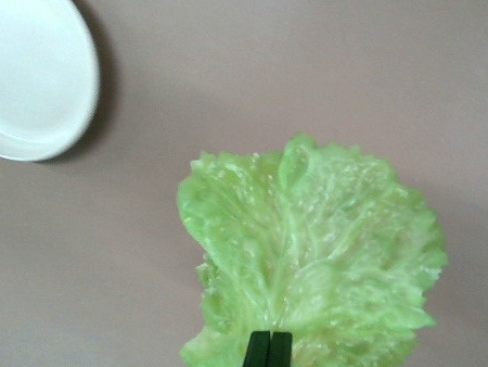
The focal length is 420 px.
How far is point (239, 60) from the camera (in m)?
0.404
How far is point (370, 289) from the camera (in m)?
0.172
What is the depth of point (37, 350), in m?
0.557
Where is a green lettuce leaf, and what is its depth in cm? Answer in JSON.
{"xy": [325, 251], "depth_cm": 17.7}
